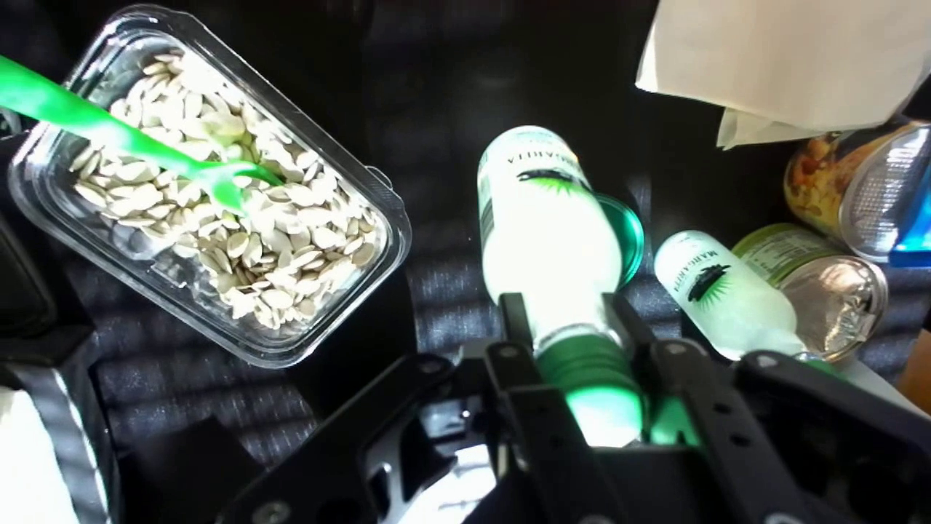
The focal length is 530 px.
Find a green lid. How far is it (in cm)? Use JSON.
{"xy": [622, 217], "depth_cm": 37.7}
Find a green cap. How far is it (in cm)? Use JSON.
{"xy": [583, 364], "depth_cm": 13.3}
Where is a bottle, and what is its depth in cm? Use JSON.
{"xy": [742, 311], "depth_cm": 29.8}
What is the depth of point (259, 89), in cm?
27.8
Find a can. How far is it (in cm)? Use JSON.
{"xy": [832, 284], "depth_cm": 34.5}
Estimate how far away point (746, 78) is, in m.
0.335
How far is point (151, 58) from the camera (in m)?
0.279
